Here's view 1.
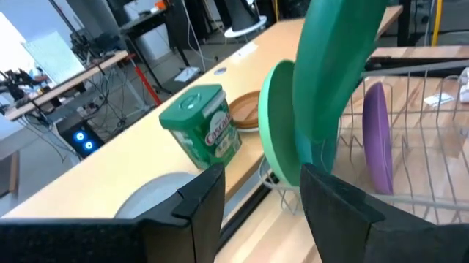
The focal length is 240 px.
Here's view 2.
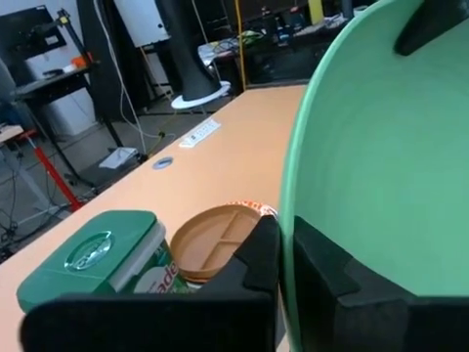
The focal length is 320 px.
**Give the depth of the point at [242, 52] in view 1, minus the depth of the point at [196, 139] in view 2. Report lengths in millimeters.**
203 mm

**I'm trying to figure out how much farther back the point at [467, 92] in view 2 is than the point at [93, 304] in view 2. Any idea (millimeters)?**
137 mm

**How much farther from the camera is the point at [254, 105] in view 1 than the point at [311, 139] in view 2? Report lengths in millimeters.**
669 mm

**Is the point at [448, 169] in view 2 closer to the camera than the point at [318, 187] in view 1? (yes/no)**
no

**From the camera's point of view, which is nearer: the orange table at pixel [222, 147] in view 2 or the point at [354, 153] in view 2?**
the point at [354, 153] in view 2

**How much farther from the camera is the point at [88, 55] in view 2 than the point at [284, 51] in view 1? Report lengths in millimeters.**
1443 mm

